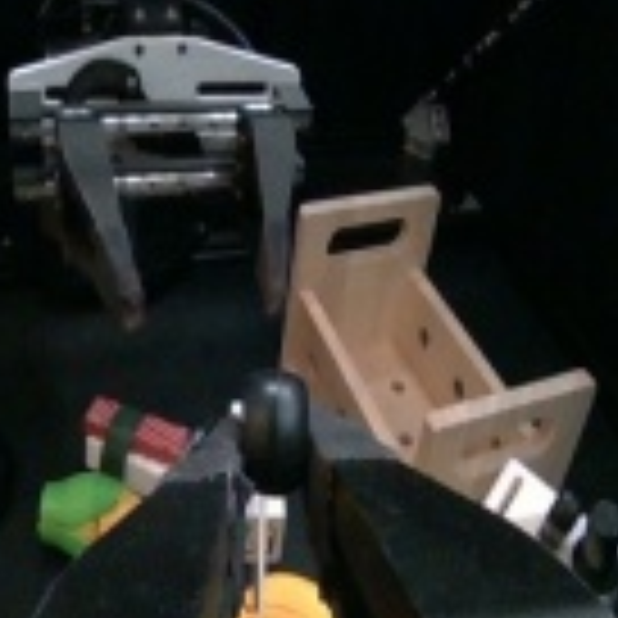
**Question:** What distance is the spot at x=52, y=402 from the camera at?
**Answer:** Approximately 23.8 inches

**Question:** what's the real distance the spot at x=388, y=88 to the spot at x=443, y=370
**Answer:** Approximately 14.9 inches

**Question:** Judging from the image, how far is the spot at x=29, y=265 from the spot at x=52, y=402?
**Answer:** Approximately 5.8 inches

**Question:** At what distance from the camera does the spot at x=29, y=265 appear?
**Answer:** Approximately 27.7 inches

**Question:** Please compute the straight-line distance between the spot at x=388, y=97 and the spot at x=320, y=220.
**Answer:** Approximately 14.9 inches

